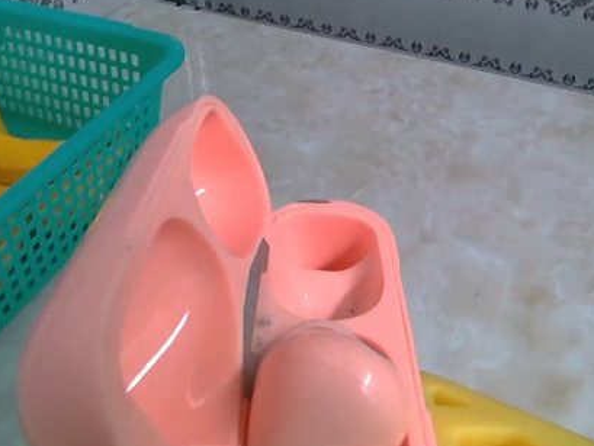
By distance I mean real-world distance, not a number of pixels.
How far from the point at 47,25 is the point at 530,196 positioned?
15.98 inches

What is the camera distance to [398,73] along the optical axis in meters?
0.57

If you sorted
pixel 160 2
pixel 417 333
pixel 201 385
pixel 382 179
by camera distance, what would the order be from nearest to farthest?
pixel 201 385 < pixel 417 333 < pixel 382 179 < pixel 160 2

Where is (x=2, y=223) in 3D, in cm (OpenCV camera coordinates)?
(-15.0, 0.0, 29.6)

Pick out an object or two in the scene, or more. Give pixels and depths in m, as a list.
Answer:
- pink charging case (159,349): 0.060 m

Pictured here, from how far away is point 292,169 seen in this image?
1.548 feet

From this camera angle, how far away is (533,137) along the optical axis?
49.0cm

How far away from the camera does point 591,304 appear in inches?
14.39

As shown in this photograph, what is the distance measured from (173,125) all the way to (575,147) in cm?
48.7

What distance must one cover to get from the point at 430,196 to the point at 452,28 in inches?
11.51

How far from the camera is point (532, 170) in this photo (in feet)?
1.51

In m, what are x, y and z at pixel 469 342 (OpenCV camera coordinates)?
(0.107, 0.073, 0.351)

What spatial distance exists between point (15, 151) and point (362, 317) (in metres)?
0.39

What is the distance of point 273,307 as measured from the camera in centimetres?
7.5

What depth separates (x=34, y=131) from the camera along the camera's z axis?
0.52 meters

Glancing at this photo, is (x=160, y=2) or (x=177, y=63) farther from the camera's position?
(x=160, y=2)

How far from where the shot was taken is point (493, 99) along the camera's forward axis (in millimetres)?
535

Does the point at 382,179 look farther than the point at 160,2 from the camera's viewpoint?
No
